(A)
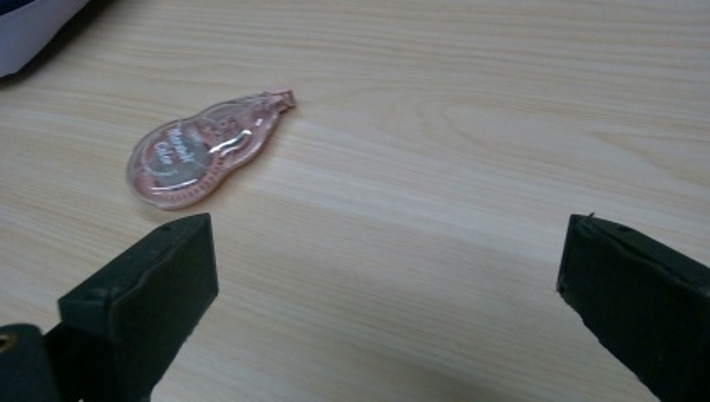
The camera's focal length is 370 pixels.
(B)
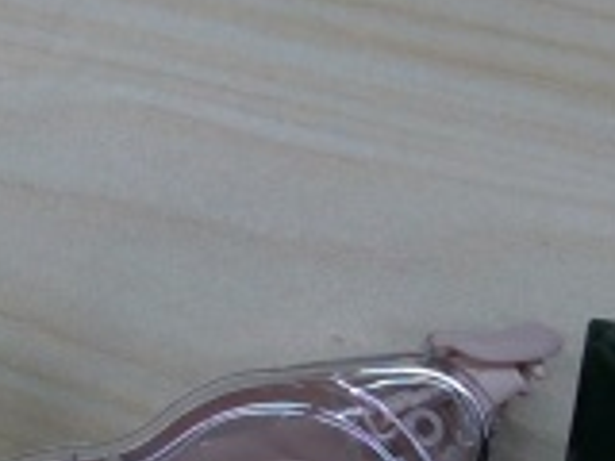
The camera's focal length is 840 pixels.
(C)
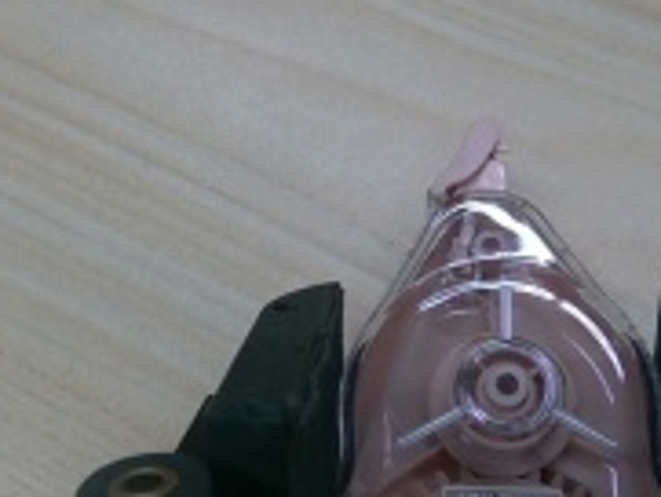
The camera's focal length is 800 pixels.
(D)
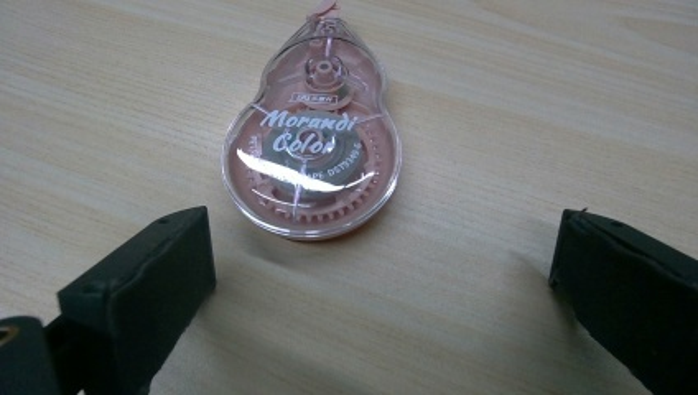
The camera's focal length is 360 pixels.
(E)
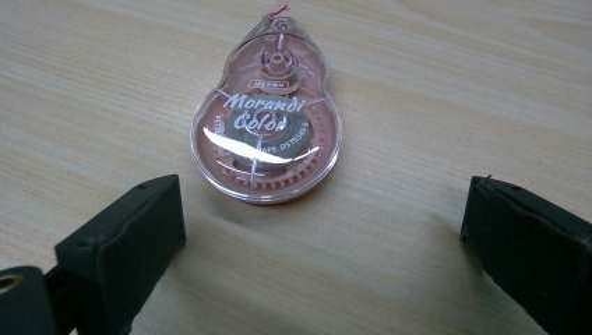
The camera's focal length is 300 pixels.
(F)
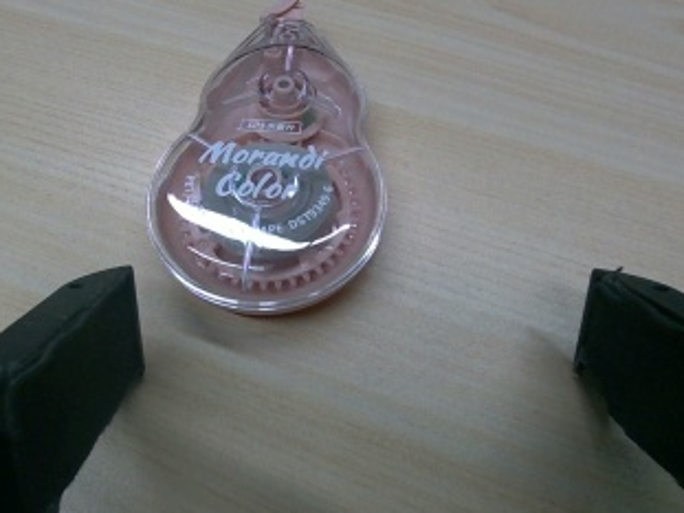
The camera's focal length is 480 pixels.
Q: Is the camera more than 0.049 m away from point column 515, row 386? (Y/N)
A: Y
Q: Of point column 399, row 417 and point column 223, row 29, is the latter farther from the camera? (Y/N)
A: Y
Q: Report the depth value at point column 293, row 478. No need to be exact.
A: Looks like 0.09 m.
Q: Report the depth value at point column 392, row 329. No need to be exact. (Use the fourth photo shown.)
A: Approximately 0.09 m.
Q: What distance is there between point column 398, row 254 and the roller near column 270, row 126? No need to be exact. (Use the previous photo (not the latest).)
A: Just about 0.06 m.
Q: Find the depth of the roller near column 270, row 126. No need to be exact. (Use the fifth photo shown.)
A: Roughly 0.10 m from the viewpoint.
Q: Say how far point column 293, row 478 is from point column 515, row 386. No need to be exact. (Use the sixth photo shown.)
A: Straight line: 0.05 m.
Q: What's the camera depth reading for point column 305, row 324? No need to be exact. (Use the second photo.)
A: It's 0.12 m away.
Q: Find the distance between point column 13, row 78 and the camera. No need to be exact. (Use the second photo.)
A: Looks like 0.13 m.
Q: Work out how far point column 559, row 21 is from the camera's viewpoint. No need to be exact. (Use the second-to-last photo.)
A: It's 0.15 m away.
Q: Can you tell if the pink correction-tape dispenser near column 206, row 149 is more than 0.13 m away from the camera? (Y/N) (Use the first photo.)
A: Y
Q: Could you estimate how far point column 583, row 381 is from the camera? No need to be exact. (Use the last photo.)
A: Maybe 0.10 m.
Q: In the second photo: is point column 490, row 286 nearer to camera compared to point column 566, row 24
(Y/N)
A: Y
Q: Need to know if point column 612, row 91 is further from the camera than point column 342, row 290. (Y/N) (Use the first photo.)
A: Y
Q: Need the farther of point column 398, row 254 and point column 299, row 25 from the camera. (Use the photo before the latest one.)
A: Point column 299, row 25 is the farther one.
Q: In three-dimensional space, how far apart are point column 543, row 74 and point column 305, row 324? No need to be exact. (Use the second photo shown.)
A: approx 0.06 m
